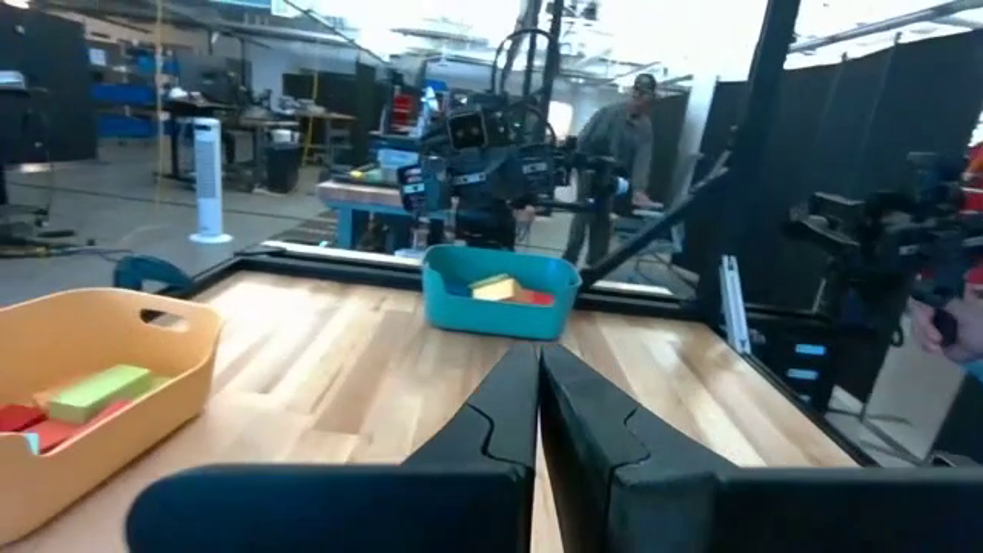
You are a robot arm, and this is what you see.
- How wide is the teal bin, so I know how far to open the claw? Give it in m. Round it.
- About 0.19 m
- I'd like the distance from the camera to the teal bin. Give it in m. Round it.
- About 0.72 m
